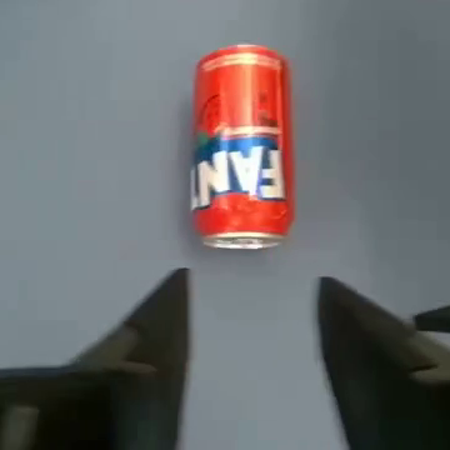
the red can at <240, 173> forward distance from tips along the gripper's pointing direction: 13 cm.
